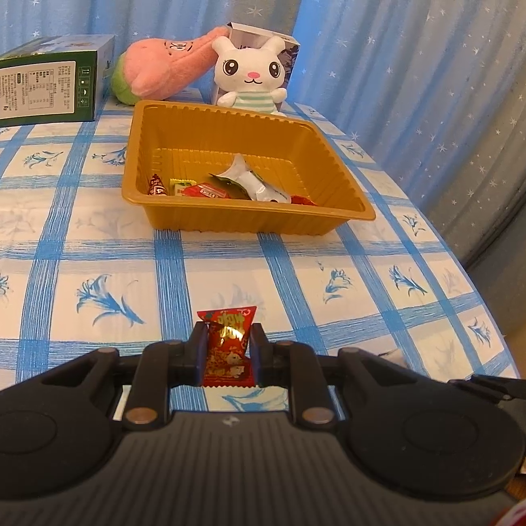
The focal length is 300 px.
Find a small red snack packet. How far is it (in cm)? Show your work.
Position in the image: (228, 348)
Opposite edges: (226, 308), (227, 386)
Span in the image = √((227 - 226)² + (386 - 308)²) = 78 px
Actual span ≈ 4.1 cm
Distance from the camera = focal length × actual span / span in the image = 300 × 4.1 / 78 = 15.8 cm
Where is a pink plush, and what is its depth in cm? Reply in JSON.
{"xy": [162, 69], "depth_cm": 44.6}
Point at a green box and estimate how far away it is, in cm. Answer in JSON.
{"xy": [48, 85], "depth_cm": 36.4}
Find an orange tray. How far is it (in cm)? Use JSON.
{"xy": [251, 221], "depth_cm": 31.3}
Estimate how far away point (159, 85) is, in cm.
44.9
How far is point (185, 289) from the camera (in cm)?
27.0
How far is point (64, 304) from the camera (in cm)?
22.8
